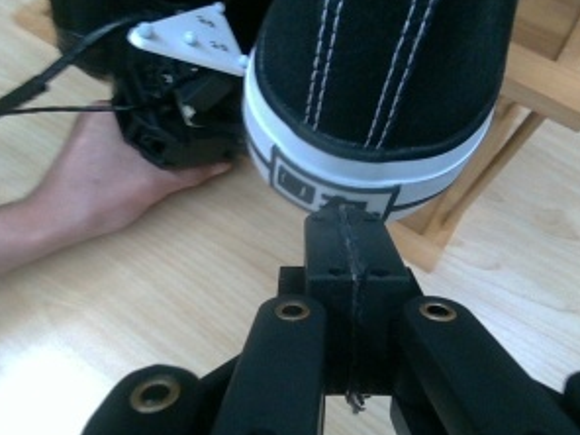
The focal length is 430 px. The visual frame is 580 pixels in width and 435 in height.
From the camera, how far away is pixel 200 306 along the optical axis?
314 mm

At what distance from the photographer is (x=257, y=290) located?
0.32 m

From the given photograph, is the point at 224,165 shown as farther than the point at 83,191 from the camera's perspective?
Yes

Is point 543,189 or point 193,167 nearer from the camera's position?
point 193,167

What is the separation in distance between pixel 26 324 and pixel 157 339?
9.5cm

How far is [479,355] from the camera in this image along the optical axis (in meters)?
0.06

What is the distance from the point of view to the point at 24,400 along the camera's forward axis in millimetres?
283

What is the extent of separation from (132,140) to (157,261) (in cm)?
10.3

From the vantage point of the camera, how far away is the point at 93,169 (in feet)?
0.92

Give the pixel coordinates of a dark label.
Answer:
[328,187]

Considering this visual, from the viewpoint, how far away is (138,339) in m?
0.30

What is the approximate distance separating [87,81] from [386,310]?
409mm

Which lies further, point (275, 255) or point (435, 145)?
point (275, 255)

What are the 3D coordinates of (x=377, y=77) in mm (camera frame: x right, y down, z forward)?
(20, -32, 99)

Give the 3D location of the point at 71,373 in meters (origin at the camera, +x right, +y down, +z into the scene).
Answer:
(-0.150, 0.107, 0.292)

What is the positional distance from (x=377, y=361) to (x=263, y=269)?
248mm

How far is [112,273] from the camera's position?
1.061ft

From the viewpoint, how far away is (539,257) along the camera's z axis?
339mm
